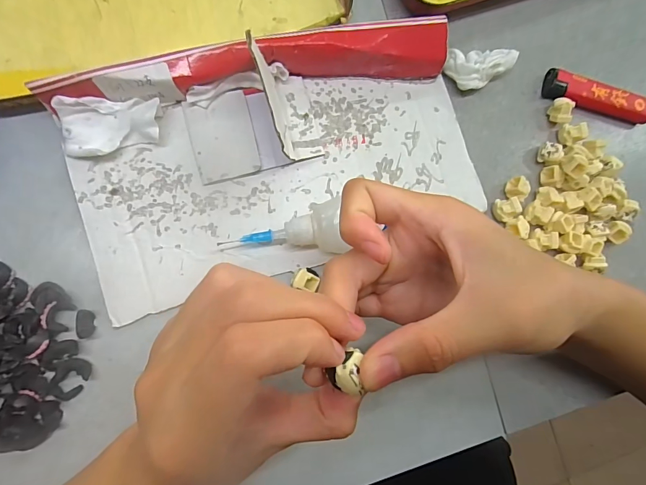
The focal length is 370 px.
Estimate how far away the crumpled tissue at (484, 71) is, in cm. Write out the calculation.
Edges: (444, 65), (513, 66)
True size: about 4.7 cm
Size in pixels = sqrt((513 - 444)^2 + (66 - 65)^2) = 69 px
Depth = focal length * true size / size in pixels = 370 * 4.7 / 69 = 25.2 cm
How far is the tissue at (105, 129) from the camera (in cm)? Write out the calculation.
Edges: (50, 102), (160, 104)
True size: about 6.2 cm
Size in pixels = sqrt((160 - 50)^2 + (104 - 102)^2) = 110 px
Depth = focal length * true size / size in pixels = 370 * 6.2 / 110 = 20.9 cm
